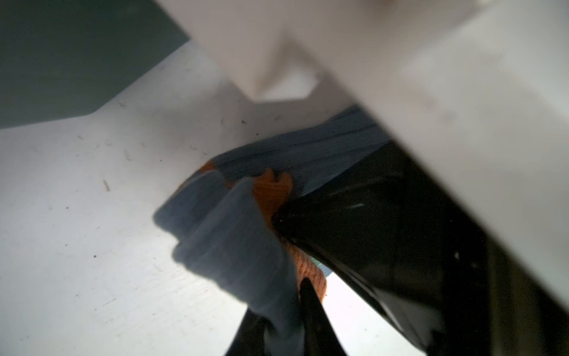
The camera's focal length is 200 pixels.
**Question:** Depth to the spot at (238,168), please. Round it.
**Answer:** About 12 cm from the camera.

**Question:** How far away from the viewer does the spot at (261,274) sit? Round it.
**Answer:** It's roughly 7 cm from the lens.

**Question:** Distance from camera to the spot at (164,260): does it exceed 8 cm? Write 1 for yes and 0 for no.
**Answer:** 1

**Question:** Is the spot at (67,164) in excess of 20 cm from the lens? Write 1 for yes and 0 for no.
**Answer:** 0

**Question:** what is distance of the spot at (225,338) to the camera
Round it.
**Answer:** That's 18 cm.

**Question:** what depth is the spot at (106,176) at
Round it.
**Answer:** 13 cm from the camera.

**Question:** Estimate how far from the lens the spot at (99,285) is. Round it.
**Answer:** The spot at (99,285) sits about 16 cm away.

